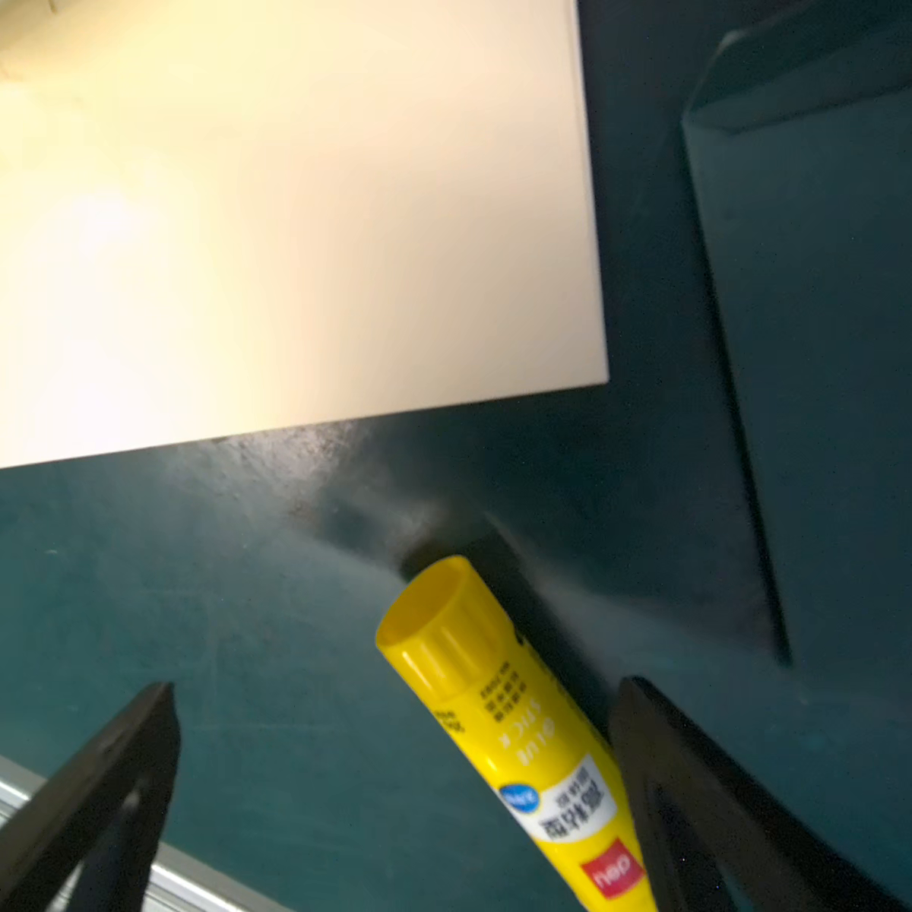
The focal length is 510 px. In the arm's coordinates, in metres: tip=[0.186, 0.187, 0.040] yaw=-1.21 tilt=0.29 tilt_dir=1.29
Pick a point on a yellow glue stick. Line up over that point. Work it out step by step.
Yellow glue stick: at (451, 644)
Spot straight below the gripper: (427, 667)
Gap right in the picture ≈ 0.005 m
Gap up in the picture ≈ 0.005 m
Picture right, in the arm's axes = (cos(yaw), sin(yaw)) = (cos(-1.21), sin(-1.21)) = (0.353, -0.936)
Picture up, in the arm's axes = (-sin(yaw), cos(yaw)) = (0.936, 0.353)
Move = gap right · picture right + gap up · picture up = 0.005 · (0.353, -0.936) + 0.005 · (0.936, 0.353) = (0.006, -0.003) m
New position = tip + move = (0.186, 0.187) + (0.006, -0.003) = (0.192, 0.184) m
Distance to move = √(0.006² + (-0.003)²) = 0.007 m
Lined up to begin with (within 0.02 m)? 0.007 < 0.02, so yes
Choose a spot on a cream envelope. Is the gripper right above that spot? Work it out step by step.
Cream envelope: at (172, 220)
Spot straight below the gripper: (427, 667)
Gap right in the picture ≈ -0.060 m
Gap up in the picture ≈ 0.084 m
Picture right, in the arm's axes = (cos(yaw), sin(yaw)) = (cos(-1.21), sin(-1.21)) = (0.353, -0.936)
Picture up, in the arm's axes = (-sin(yaw), cos(yaw)) = (0.936, 0.353)
Move = gap right · picture right + gap up · picture up = -0.060 · (0.353, -0.936) + 0.084 · (0.936, 0.353) = (0.057, 0.086) m
New position = tip + move = (0.186, 0.187) + (0.057, 0.086) = (0.243, 0.273) m
Distance to move = √(0.057² + 0.086²) = 0.103 m
Lined up (within 0.02 m)? 0.103 ≥ 0.02, so no
